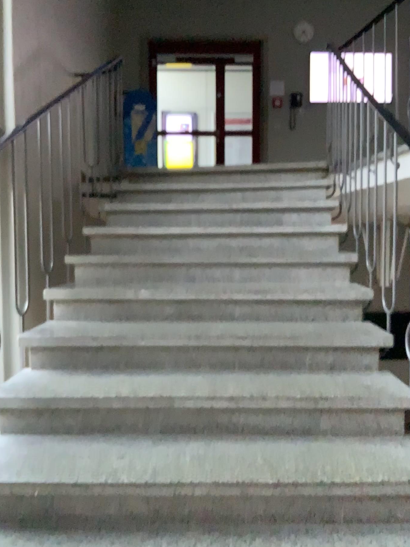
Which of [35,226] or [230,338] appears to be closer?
[230,338]

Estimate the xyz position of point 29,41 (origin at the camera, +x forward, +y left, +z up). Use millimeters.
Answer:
(2972, 1090, 1438)

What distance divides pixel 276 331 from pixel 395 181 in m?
0.85

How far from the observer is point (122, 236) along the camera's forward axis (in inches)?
120

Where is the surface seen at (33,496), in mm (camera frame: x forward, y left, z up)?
(1560, 552, -718)

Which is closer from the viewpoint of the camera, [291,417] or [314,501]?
[314,501]

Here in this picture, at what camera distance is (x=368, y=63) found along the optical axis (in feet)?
11.3

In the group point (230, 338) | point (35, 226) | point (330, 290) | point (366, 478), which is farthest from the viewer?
point (35, 226)

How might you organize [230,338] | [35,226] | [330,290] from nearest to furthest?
[230,338] → [330,290] → [35,226]

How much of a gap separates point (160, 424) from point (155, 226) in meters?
1.57

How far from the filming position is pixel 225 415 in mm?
1840

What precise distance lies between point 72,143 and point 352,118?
1698mm

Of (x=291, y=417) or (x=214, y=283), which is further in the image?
(x=214, y=283)

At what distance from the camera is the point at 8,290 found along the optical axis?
2293mm

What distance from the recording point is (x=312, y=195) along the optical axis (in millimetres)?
3375

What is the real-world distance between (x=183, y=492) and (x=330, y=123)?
2.30m

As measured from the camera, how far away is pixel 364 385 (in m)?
1.90

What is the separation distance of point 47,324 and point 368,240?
1.57m

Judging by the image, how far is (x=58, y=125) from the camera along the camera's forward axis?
10.3 feet

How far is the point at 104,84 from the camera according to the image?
3.51m

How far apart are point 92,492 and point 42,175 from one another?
2189mm

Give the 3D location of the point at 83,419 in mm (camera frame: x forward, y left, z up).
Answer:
(1845, 463, -557)

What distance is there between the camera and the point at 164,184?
364cm
